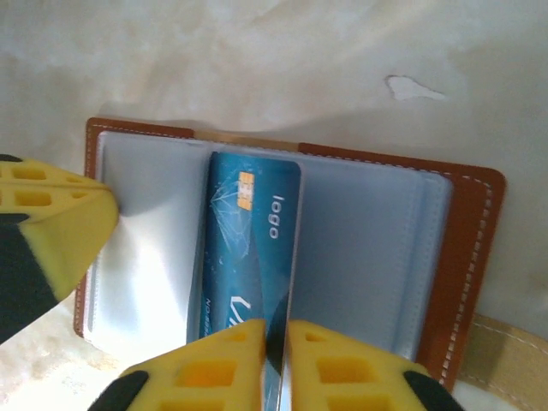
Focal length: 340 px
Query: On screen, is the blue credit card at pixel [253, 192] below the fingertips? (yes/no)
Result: no
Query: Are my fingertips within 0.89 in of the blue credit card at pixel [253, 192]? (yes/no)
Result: no
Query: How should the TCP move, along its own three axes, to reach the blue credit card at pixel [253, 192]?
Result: left 0.2 in; up 1.4 in; forward 0.8 in
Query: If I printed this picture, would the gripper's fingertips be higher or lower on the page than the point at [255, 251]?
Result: lower
